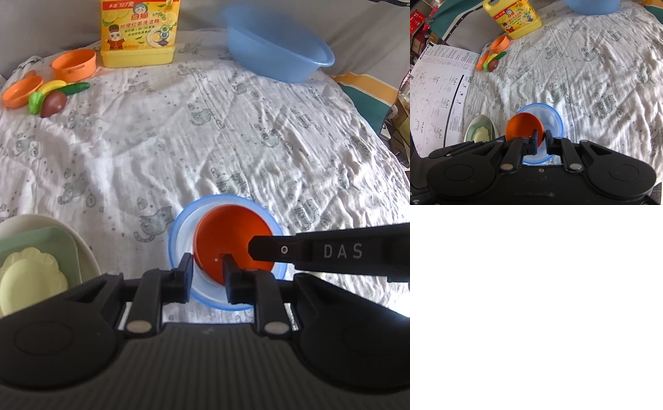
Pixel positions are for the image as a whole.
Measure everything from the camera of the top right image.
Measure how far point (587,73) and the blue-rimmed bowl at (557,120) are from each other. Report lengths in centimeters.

The distance separating point (587,73) and the blue-rimmed bowl at (557,120) is roughly 12.5 centimeters.

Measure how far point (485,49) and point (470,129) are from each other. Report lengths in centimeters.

The distance separating point (485,49) and point (470,129) is roughly 45.2 centimeters.

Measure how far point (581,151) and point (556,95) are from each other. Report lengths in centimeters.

The distance separating point (581,151) and point (556,95) is roughly 17.4 centimeters.

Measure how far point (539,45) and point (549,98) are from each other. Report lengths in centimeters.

The distance separating point (539,45) and point (549,98) is roughly 20.0 centimeters.

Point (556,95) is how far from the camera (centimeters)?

Point (556,95) is at a depth of 24.5 centimeters.

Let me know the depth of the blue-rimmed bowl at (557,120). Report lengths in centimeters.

The z-distance from the camera to the blue-rimmed bowl at (557,120) is 18.0 centimeters.

